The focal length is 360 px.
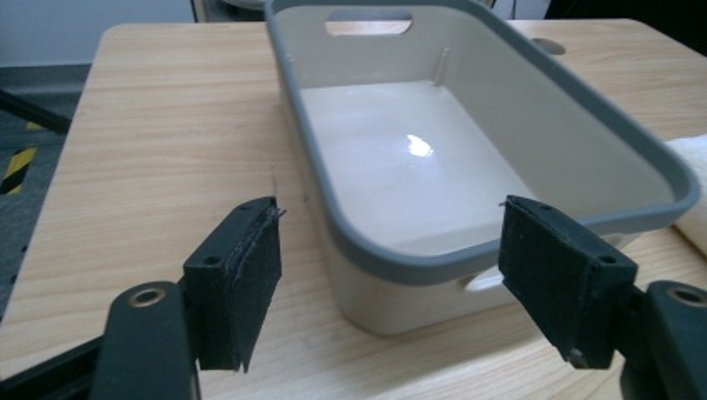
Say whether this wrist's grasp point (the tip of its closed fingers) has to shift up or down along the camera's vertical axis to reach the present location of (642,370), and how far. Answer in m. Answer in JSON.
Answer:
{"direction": "down", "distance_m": 0.021}

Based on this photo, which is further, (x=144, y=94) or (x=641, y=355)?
(x=144, y=94)

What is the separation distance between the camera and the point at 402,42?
1.142 feet

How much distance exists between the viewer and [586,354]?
0.234 feet

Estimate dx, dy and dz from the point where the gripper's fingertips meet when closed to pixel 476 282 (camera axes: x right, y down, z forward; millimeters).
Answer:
(49, 32, 61)

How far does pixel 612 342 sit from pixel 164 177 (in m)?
0.276

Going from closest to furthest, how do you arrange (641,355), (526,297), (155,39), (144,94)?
(641,355)
(526,297)
(144,94)
(155,39)

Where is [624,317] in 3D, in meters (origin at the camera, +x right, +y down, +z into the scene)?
(0.050, 0.021, 0.066)

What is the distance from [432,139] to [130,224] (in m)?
0.245

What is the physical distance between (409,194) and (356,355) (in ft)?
0.420

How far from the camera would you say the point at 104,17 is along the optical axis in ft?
3.684

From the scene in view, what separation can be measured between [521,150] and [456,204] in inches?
2.93

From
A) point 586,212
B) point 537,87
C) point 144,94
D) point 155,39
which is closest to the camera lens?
point 586,212

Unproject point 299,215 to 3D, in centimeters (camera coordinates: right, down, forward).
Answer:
(-3.8, 1.1, 25.5)

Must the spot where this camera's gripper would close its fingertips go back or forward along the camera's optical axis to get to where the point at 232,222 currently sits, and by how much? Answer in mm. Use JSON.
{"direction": "back", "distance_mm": 30}

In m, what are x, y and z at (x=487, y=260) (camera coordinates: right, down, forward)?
(0.053, 0.024, 0.143)

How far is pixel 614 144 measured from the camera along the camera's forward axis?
22.2 cm

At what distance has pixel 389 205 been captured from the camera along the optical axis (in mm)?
268

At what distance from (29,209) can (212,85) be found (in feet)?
2.903

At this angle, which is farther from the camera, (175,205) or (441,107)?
(441,107)

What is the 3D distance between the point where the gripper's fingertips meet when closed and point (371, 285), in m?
0.057

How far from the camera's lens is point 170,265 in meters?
0.219

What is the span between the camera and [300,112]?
189mm

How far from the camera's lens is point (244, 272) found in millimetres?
73

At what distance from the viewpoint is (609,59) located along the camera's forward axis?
19.30 inches

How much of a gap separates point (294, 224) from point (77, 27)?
1.312m

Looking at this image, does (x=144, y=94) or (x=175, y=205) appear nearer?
(x=175, y=205)
